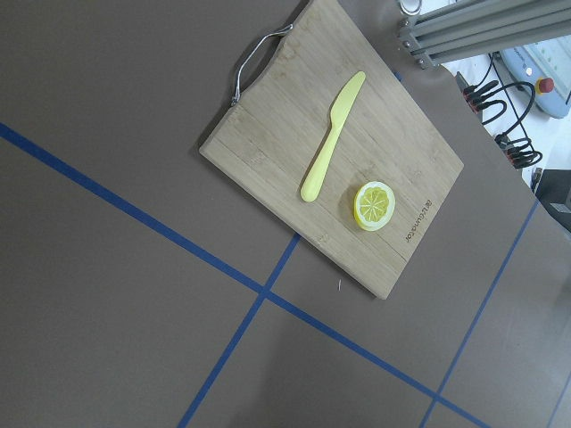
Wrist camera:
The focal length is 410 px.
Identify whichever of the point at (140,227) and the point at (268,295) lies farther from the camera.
the point at (268,295)
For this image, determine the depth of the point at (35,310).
380 mm
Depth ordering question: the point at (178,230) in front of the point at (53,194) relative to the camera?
no
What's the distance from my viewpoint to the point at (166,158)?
422 mm
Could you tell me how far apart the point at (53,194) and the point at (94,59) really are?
129 mm
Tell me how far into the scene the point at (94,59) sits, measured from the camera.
379 mm
